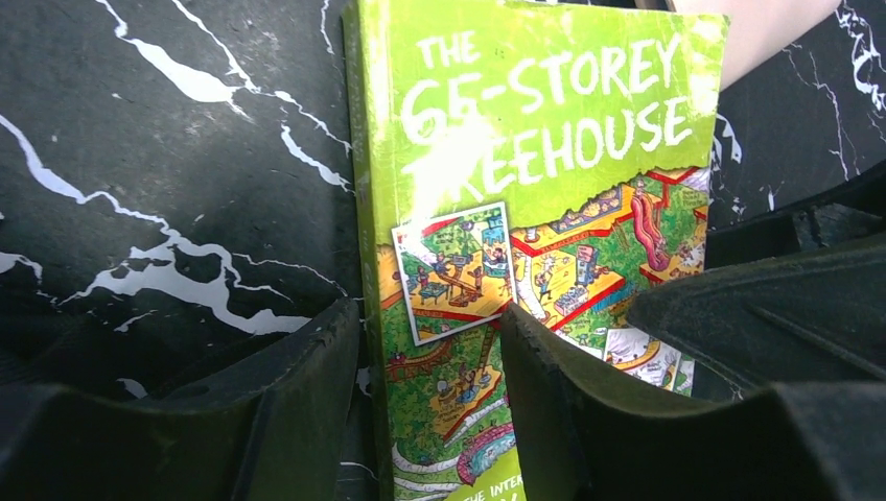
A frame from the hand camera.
[request] How far away is the green book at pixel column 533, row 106 from the hand's fingertips? No need to be exact.
[reply] About 7 centimeters.
